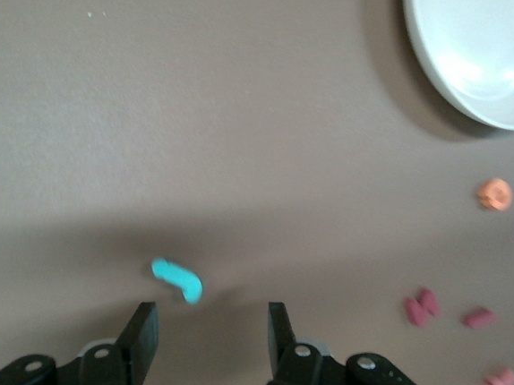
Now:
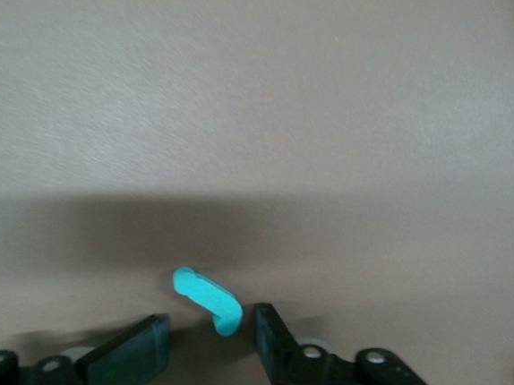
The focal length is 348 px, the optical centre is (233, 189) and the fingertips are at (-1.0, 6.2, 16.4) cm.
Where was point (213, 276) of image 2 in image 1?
[180, 262]
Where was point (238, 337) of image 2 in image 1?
[201, 304]
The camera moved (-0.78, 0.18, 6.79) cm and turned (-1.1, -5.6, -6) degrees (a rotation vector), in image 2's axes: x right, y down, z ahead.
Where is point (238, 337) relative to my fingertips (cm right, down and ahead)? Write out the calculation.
Same point in image 1: (201, 304)
Lens distortion: small
With the camera's turn undone = (201, 304) rotated by (1.1, 5.6, 6) degrees = (224, 294)
Parallax in y = 294 − 337 = -43 px
Pixels from centre = 294 − 189 = 105 px
Depth = (focal length × move down − pixels from centre × move ahead) / parallax = (348 × 0.18 − 105 × 6.79) / (-43) = (62.64 − 712.95) / (-43) = -650.31 / (-43) = 15.1 cm
Right of the camera = (x − centre x) × depth / focal length = (238 − 233) × 15.1 / 348 = 0.2 cm
Down from the camera = (y − centre y) × depth / focal length = (337 − 189) × 15.1 / 348 = 6.4 cm
From the fingertips = (right, down, depth) − fingertips = (0.2, 6.4, 15.1) − (-1.0, 6.2, 16.4) = (1.2, 0.2, -1.3) cm
Between the fingers? yes
